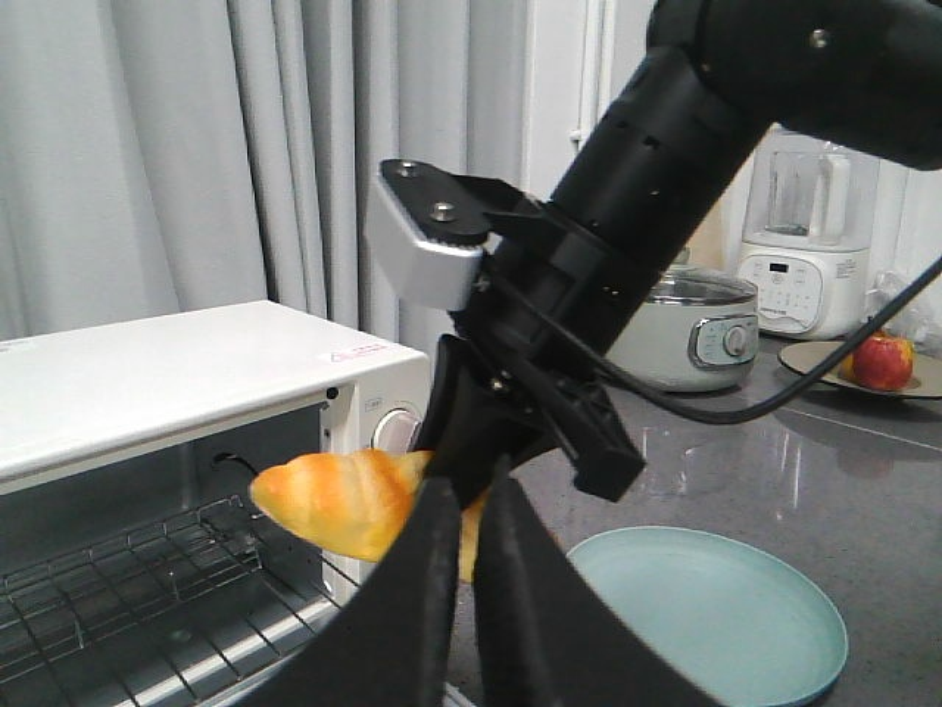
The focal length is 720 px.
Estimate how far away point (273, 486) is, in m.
0.306
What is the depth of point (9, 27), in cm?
59.3
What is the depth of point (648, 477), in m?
0.732
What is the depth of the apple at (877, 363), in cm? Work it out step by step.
True size ≈ 7.7 cm
Edge pixels: (870, 388), (886, 334)
Size in pixels = √((886 − 870)² + (388 − 334)²) = 56 px
Distance from the camera = focal length × true size ÷ size in pixels = 720 × 7.7 ÷ 56 = 99.0 cm
